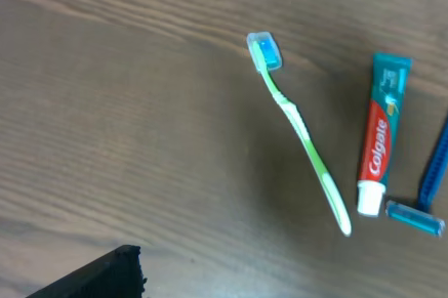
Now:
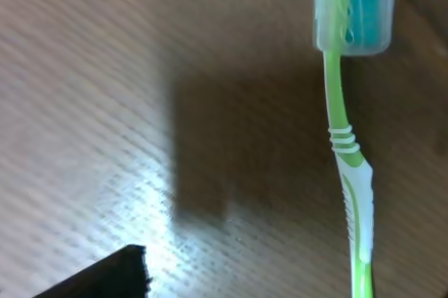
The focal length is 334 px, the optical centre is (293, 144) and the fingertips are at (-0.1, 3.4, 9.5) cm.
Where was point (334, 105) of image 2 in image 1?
[270, 86]
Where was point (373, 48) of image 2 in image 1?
[278, 66]
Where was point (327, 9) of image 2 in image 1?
[256, 59]
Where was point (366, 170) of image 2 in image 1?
[292, 105]
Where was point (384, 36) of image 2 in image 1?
[279, 61]
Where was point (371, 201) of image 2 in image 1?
[299, 116]
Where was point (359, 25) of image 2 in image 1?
[269, 60]
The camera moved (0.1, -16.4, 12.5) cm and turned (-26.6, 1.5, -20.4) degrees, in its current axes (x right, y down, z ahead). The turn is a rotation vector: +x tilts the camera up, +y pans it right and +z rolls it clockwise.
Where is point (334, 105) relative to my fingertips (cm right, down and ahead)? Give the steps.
In image 1: (270, 86)
Lens distortion: small
Without the rotation = (270, 86) rotated by (26.6, -1.5, 20.4) degrees = (314, -107)
Parallax in y = -107 - 105 = -212 px
Pixels from centre = -107 - 144 = -251 px
Depth = (focal length × move down - pixels from centre × move ahead) / parallax = (334 × (-16.4) - (-251) × 12.5) / (-212) = (-5477.6 - (-3137.5)) / (-212) = -2340.1 / (-212) = 11.0 cm
Right of the camera = (x - centre x) × depth / focal length = (334 - 293) × 11.0 / 334 = 1.4 cm
Down from the camera = (y - centre y) × depth / focal length = (105 - 144) × 11.0 / 334 = -1.3 cm
From the fingertips = (right, down, depth) - fingertips = (1.4, -1.3, 11.0) - (-0.1, 3.4, 9.5) = (1.5, -4.7, 1.5) cm
Is that point where the fingertips would close? no
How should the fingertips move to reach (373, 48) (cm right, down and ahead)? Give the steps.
In image 1: (278, 66)
Lens distortion: small
Without the rotation = (278, 66) rotated by (26.6, -1.5, 20.4) degrees = (333, -132)
Parallax in y = -132 - 48 = -180 px
Pixels from centre = -132 - 144 = -276 px
Depth = (focal length × move down - pixels from centre × move ahead) / parallax = (334 × (-16.4) - (-276) × 12.5) / (-180) = (-5477.6 - (-3450)) / (-180) = -2027.6 / (-180) = 11.3 cm
Right of the camera = (x - centre x) × depth / focal length = (373 - 293) × 11.3 / 334 = 2.7 cm
Down from the camera = (y - centre y) × depth / focal length = (48 - 144) × 11.3 / 334 = -3.2 cm
From the fingertips = (right, down, depth) - fingertips = (2.7, -3.2, 11.3) - (-0.1, 3.4, 9.5) = (2.8, -6.6, 1.8) cm
Is that point where the fingertips would close? no
